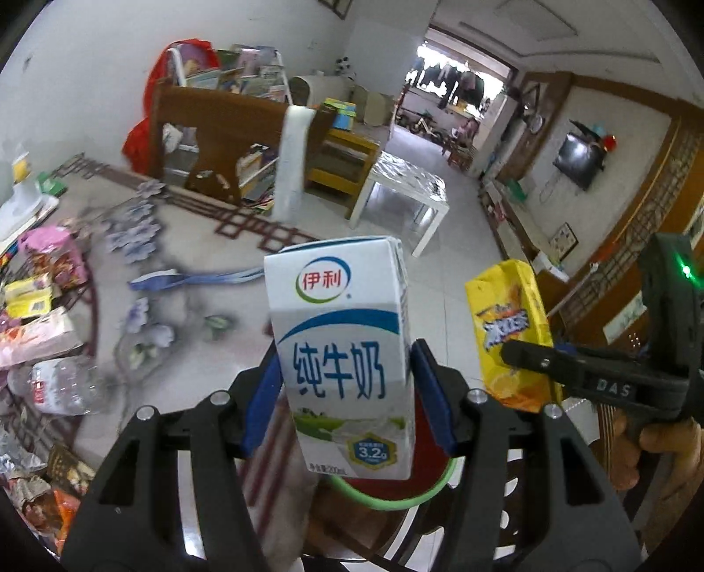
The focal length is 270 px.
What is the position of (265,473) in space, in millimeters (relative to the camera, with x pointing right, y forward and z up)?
(-81, 202, -190)

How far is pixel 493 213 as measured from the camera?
281.9 cm

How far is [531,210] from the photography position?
8.561 ft

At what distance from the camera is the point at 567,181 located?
2021 millimetres

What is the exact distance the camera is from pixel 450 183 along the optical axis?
343.6cm

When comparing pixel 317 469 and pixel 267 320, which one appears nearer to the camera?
pixel 317 469

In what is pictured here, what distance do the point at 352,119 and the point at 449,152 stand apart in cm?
390.0

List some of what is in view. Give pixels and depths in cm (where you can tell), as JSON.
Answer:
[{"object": "crushed clear bottle", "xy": [57, 386]}, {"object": "patterned table", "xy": [185, 246], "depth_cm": 36.2}, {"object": "white milk carton", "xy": [342, 352], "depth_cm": 9.8}]

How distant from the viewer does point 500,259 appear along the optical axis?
2373 mm

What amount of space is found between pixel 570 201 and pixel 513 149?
176.8 cm

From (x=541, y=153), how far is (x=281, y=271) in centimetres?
382.4

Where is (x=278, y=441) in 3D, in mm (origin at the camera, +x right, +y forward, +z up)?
(-71, 230, -167)

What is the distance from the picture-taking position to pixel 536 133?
2629 millimetres

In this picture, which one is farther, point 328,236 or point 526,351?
point 328,236

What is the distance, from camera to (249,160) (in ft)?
3.69

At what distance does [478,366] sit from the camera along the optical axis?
55.16 inches

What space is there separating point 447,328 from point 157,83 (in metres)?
1.68

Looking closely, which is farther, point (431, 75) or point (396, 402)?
point (431, 75)
